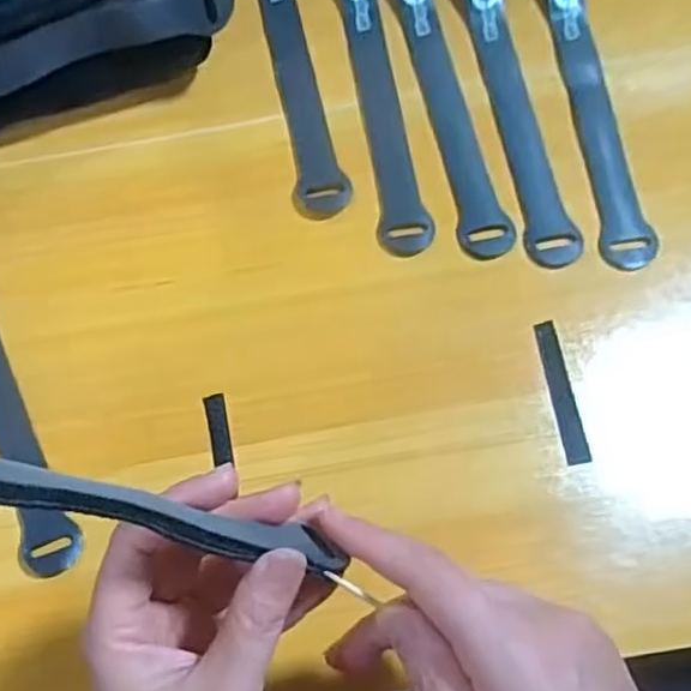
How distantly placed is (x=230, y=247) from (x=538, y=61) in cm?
20.1

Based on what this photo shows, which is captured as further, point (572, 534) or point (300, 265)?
point (300, 265)

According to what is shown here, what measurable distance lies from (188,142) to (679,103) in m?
0.268

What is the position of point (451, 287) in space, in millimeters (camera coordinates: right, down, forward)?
(50, -26, 411)

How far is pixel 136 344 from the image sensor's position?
385 mm

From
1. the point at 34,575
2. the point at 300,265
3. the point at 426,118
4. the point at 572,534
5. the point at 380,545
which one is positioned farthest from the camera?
the point at 426,118

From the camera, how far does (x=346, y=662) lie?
10.95 inches

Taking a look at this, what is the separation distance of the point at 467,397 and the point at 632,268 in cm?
10.9

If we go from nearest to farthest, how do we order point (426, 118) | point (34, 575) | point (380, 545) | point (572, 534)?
1. point (380, 545)
2. point (34, 575)
3. point (572, 534)
4. point (426, 118)

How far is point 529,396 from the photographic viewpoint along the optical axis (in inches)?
15.36

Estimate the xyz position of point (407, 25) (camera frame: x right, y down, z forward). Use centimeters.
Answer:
(3.0, -17.4, 48.6)

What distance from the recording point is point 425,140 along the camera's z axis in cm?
45.0

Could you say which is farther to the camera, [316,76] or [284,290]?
[316,76]

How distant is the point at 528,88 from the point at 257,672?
14.10 inches

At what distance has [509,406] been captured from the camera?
0.388 metres

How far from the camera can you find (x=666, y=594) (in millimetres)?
358

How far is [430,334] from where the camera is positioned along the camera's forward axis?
1.317 feet

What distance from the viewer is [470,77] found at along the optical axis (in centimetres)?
47.3

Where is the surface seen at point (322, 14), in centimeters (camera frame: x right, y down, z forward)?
(-1.8, -18.2, 48.4)

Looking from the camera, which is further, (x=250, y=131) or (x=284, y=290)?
(x=250, y=131)

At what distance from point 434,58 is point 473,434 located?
0.717 ft

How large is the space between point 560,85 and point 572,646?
0.330m

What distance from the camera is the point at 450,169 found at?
17.49 inches
